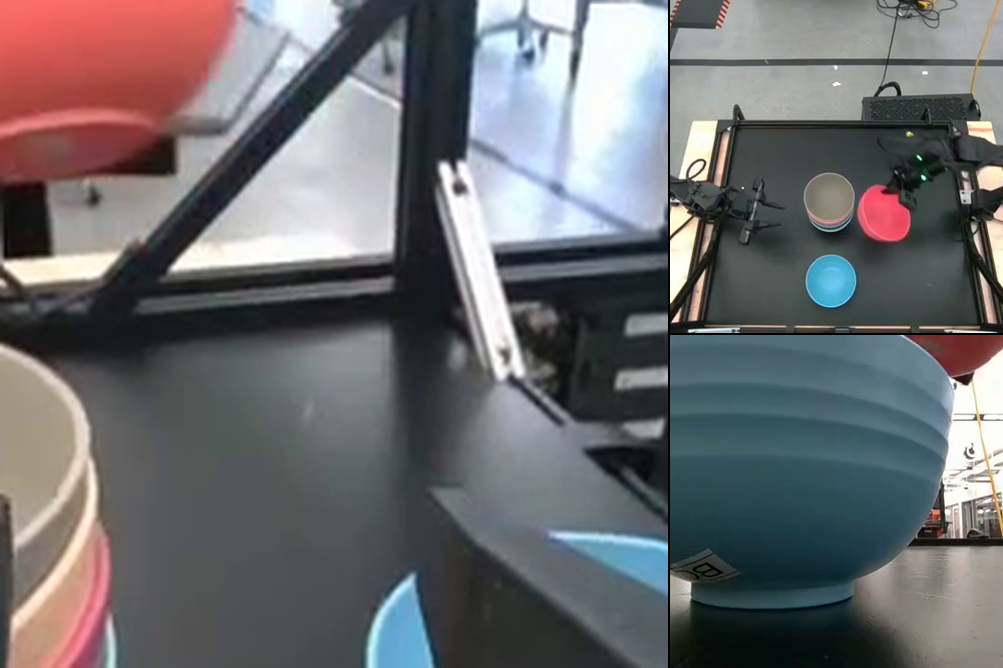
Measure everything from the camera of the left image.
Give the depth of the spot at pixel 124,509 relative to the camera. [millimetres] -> The spot at pixel 124,509 sits about 528 millimetres away.
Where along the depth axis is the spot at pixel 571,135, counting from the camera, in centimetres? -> 403.5 centimetres.
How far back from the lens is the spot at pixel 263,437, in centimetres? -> The camera is 60.1 centimetres from the spot at pixel 263,437.
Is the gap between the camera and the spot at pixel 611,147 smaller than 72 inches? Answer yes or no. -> no
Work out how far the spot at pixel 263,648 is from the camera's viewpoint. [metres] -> Somewhere near 0.442 metres.
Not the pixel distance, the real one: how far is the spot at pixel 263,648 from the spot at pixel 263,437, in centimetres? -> It comes to 17.3 centimetres.
